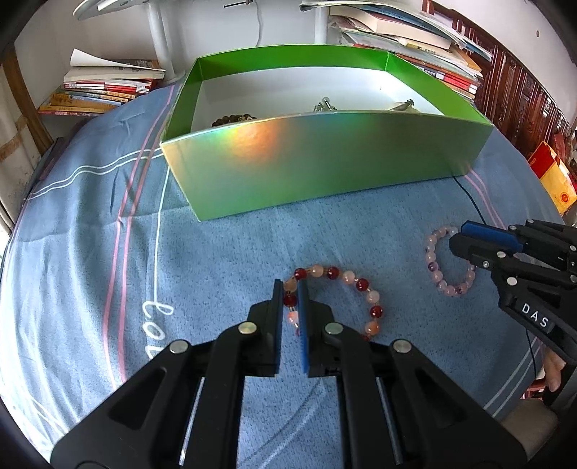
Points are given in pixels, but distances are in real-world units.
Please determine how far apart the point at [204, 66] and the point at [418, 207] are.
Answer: About 0.282 meters, straight-line.
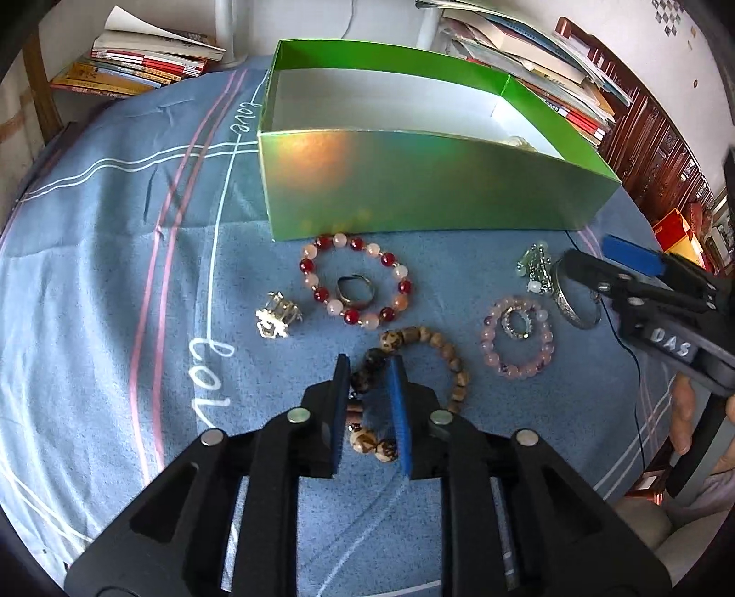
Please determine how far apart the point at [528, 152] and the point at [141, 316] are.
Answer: About 0.233 meters, straight-line.
